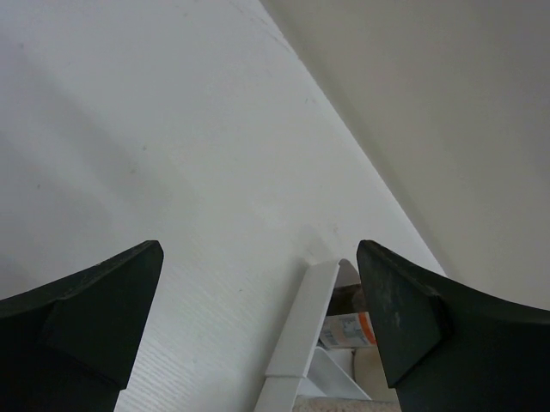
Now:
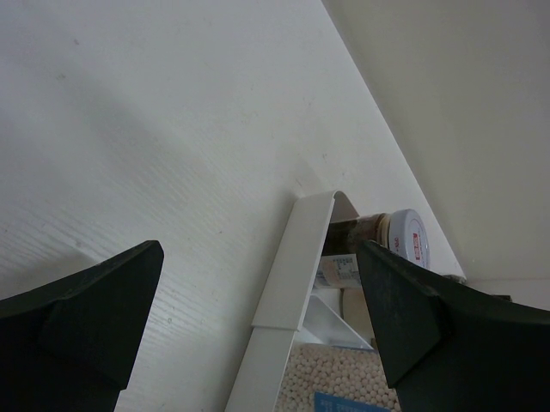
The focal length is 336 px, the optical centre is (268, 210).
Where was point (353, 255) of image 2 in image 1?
[356, 314]
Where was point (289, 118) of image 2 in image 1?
[301, 198]
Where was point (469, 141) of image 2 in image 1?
[478, 216]
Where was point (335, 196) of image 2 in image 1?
[340, 262]
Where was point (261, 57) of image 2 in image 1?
[278, 150]
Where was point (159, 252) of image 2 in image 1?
on the gripper
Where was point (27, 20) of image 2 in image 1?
[115, 135]
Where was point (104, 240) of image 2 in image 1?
hidden
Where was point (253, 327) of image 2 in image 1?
[266, 377]
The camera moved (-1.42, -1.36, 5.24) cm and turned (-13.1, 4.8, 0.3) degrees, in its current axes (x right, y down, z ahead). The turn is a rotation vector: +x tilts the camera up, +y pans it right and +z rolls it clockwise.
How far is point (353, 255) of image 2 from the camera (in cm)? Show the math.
Match in image 1: (356, 314)
Lens distortion: small
Corrected for the turn = (356, 314) rotated by (13.1, -4.8, -0.3) degrees = (324, 233)
Shift in x = 324 - 353 = -29 px
Pixels from centre = 324 - 268 = 56 px
Depth = (focal length * move right - pixels from centre * move ahead) / shift = (336 * (-1.42) - 56 * 5.24) / (-29) = (-477.12 - 293.44) / (-29) = -770.56 / (-29) = 26.6 cm
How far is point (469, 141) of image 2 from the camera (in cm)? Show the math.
Match in image 1: (478, 216)
Lens distortion: small
Corrected for the turn = (478, 216) rotated by (13.1, -4.8, -0.3) degrees = (445, 139)
Shift in x = 445 - 469 = -24 px
Pixels from centre = 445 - 268 = 177 px
Depth = (focal length * move right - pixels from centre * move ahead) / shift = (336 * (-1.42) - 177 * 5.24) / (-24) = (-477.12 - 927.48) / (-24) = -1404.6 / (-24) = 58.5 cm
